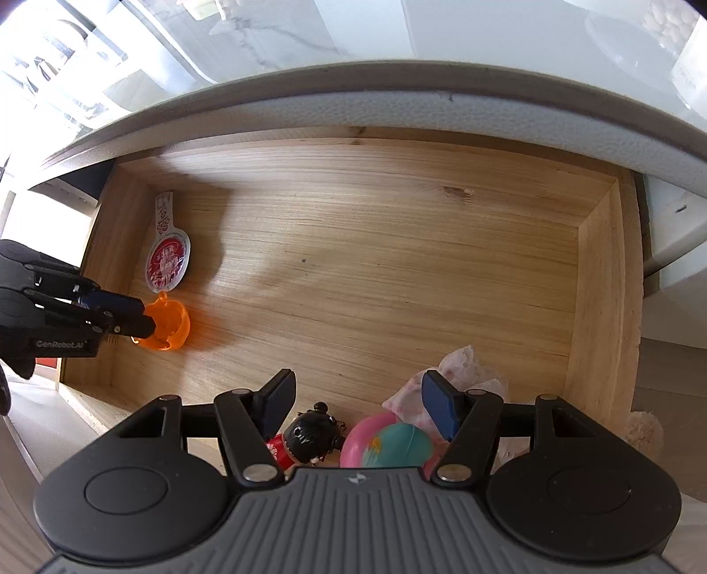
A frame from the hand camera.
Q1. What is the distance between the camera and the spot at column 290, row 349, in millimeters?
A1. Close to 227 mm.

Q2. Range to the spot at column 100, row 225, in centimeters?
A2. It's 23.6 cm away.

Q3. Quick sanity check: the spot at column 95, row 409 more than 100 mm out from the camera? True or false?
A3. true

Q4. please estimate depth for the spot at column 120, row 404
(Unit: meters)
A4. I'd say 0.232 m.

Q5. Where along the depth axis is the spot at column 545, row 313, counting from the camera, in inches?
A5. Around 7.3 in.

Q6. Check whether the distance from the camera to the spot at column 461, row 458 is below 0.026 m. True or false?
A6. false

